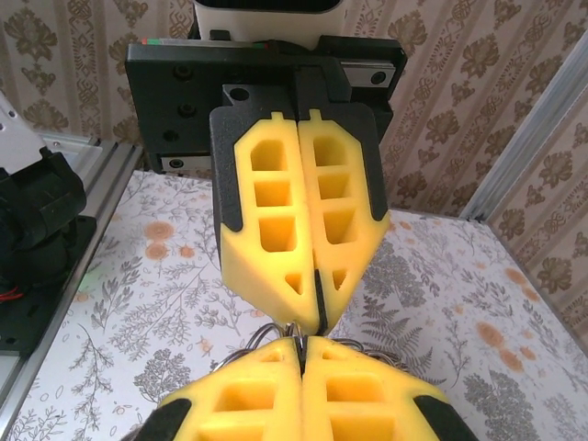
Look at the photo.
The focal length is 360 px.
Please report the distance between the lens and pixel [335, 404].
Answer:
2.4in
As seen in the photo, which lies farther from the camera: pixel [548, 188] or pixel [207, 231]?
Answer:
Pixel [548, 188]
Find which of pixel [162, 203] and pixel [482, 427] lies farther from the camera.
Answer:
Pixel [162, 203]
